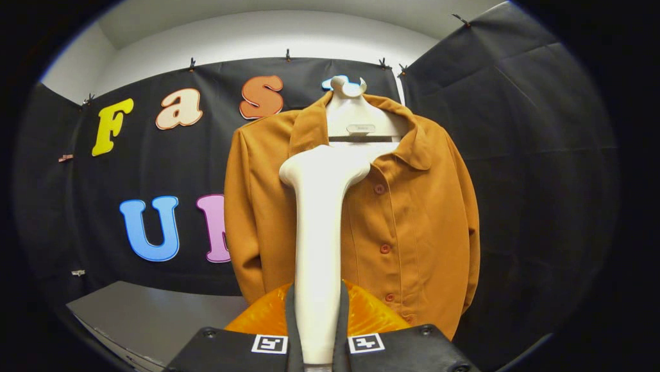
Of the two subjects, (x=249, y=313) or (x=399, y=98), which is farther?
(x=399, y=98)

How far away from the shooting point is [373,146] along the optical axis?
31.0 centimetres

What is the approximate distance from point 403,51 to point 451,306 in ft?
5.59

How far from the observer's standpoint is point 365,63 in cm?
106.8

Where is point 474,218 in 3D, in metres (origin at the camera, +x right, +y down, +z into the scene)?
(0.282, 0.069, 0.332)

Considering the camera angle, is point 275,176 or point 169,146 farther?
point 169,146

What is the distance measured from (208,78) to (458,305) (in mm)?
1285

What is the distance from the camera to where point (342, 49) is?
41.03 inches

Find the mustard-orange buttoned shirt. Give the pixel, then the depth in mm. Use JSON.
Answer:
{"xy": [410, 222], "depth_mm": 299}

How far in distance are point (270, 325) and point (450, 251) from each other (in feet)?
1.12

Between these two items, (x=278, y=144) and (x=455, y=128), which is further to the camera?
(x=455, y=128)

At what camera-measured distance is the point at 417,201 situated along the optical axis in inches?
12.03

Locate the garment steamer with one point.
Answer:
[319,235]

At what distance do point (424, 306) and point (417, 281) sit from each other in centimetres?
6.5

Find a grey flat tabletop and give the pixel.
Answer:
(154, 318)

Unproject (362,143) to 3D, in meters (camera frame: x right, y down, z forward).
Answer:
(0.050, -0.074, 0.313)

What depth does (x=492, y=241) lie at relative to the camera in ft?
1.83

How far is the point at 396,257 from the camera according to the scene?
0.29 meters

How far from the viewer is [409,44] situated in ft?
4.01

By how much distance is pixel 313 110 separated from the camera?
0.30m

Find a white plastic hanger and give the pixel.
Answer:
(353, 119)
